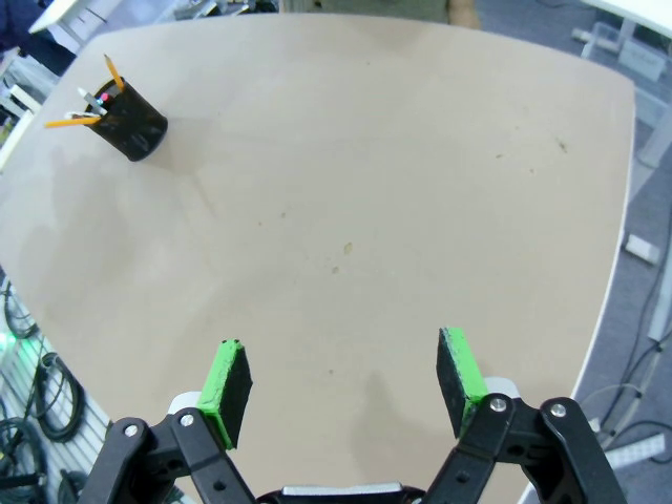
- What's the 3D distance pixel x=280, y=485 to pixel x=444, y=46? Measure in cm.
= 48.4
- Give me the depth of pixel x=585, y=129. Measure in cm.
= 30.3
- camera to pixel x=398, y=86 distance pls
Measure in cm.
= 38.1
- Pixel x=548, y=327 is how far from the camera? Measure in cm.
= 26.6
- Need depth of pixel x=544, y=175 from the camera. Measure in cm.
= 30.3
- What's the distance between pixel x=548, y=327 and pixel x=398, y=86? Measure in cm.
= 28.6
